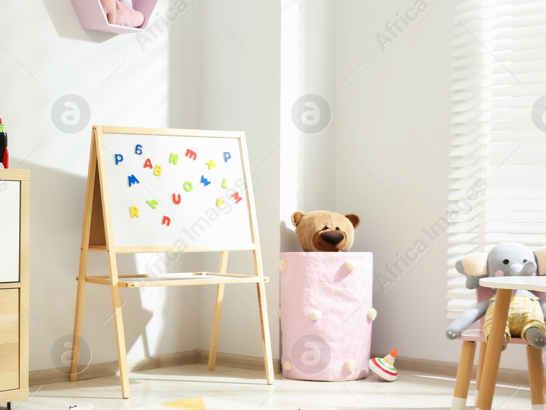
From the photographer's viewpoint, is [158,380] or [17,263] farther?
[158,380]

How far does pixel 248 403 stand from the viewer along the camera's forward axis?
3.21 m

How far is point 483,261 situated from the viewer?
3.22m

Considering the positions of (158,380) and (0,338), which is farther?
(158,380)

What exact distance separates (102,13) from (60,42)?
222 millimetres

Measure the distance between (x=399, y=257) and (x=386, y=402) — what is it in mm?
1018

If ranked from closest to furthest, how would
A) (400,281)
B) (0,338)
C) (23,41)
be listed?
(0,338) → (23,41) → (400,281)

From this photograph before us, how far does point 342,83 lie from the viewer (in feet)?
14.5

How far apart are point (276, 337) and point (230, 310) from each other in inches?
12.0

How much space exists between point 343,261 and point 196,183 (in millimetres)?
762

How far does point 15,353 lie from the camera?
9.78 feet

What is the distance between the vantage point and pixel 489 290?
10.6 ft

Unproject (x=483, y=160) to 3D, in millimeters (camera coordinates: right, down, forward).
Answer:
(949, -199, 3955)

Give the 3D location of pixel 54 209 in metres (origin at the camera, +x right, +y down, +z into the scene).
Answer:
(-0.95, 0.02, 3.61)

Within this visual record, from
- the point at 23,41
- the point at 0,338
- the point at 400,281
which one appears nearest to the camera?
the point at 0,338

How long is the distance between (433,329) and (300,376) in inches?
27.7

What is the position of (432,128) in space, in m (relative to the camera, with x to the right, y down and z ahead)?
(0.75, -0.36, 4.11)

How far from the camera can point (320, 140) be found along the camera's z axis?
171 inches

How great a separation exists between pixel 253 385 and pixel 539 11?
6.71 ft

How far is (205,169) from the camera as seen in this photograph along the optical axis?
3.78m

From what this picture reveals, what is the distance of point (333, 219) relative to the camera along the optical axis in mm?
3951

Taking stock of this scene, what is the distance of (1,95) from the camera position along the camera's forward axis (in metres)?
3.41

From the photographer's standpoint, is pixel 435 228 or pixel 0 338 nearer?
pixel 0 338
